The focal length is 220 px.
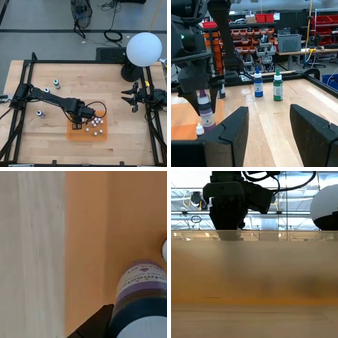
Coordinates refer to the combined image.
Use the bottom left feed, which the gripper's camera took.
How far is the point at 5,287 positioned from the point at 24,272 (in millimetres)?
22

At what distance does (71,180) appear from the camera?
0.155 meters

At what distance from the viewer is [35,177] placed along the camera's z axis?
6.32 inches

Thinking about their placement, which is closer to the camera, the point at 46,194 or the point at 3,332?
the point at 46,194

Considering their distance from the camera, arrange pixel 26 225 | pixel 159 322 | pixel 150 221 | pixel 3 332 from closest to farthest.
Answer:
1. pixel 159 322
2. pixel 150 221
3. pixel 26 225
4. pixel 3 332

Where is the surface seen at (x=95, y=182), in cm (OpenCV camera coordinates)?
(0.9, -4.8, 15.2)

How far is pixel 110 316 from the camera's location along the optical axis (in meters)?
0.087

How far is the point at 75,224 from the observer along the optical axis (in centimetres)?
16.1

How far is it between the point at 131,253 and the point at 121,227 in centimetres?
1.9

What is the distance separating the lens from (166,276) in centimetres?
11.0

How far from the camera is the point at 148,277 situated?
94mm

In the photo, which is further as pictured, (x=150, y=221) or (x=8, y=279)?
(x=8, y=279)

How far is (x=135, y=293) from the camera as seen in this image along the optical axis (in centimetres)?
7.9

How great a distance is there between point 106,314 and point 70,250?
83mm

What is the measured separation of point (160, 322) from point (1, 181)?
14.7cm

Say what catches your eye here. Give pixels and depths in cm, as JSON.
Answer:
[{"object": "purple bottle", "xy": [146, 293], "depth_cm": 7.6}]

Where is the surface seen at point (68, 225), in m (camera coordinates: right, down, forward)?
(-0.010, -0.020, 0.162)

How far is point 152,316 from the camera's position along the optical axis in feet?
0.219
